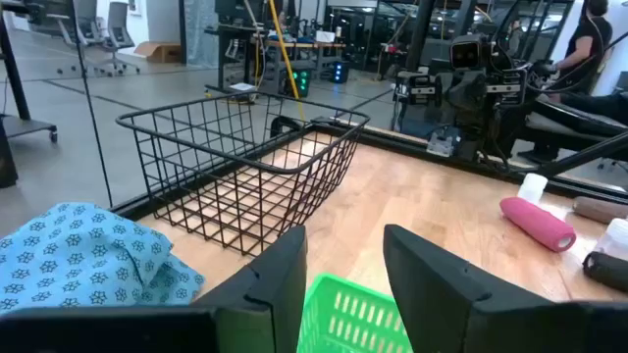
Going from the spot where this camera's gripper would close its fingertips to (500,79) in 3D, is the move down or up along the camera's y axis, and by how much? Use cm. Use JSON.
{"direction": "up", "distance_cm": 18.1}

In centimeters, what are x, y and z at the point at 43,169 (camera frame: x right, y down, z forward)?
(-186.5, -7.2, 214.8)

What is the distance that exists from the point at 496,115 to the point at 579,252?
301 millimetres

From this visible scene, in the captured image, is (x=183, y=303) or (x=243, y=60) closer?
(x=183, y=303)

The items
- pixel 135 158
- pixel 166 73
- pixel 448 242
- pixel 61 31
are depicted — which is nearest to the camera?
pixel 448 242

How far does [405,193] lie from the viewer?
0.556m

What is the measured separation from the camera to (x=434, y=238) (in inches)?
17.30

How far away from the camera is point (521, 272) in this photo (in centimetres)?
39.5

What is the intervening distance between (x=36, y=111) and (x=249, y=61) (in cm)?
261.0

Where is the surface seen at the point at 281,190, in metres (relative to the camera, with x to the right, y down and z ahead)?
(-0.057, 0.018, 0.511)

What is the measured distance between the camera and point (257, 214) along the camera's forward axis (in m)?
0.430

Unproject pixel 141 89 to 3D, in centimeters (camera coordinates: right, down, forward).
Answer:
(-234.4, -120.8, 423.1)

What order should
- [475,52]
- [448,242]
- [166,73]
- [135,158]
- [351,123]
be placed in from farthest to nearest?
[166,73]
[135,158]
[351,123]
[475,52]
[448,242]

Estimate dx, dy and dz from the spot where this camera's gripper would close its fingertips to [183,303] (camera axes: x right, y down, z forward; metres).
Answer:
(-0.128, 0.090, 0.169)

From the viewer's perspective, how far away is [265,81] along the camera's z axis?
193.52 inches

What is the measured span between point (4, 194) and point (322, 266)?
233.2 centimetres

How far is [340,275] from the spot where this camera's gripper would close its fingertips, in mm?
255

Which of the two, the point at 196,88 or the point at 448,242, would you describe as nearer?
the point at 448,242

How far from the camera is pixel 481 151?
695mm

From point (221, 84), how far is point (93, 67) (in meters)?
1.888

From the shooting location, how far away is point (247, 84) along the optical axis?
477.1cm

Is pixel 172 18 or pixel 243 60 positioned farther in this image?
pixel 172 18

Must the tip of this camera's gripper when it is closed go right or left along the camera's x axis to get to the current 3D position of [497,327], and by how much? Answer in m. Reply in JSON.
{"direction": "right", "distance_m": 0.019}

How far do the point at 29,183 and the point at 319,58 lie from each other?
4.727 meters

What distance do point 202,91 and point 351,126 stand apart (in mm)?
4221

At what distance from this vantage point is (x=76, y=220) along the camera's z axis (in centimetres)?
24.3

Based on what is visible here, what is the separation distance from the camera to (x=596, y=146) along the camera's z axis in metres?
0.616
